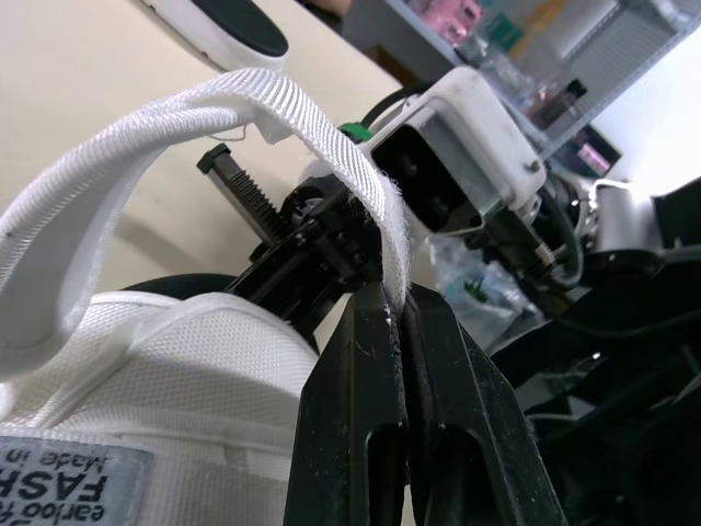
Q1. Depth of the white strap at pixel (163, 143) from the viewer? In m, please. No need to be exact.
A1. The white strap at pixel (163, 143) sits 0.07 m from the camera.

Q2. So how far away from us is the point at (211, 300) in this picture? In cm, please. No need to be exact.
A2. The depth of the point at (211, 300) is 12 cm.

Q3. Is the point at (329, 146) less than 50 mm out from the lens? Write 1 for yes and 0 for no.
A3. 0

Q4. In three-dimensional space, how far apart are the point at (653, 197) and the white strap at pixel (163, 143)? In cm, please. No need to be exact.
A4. A straight line from the point at (653, 197) to the white strap at pixel (163, 143) would be 36 cm long.

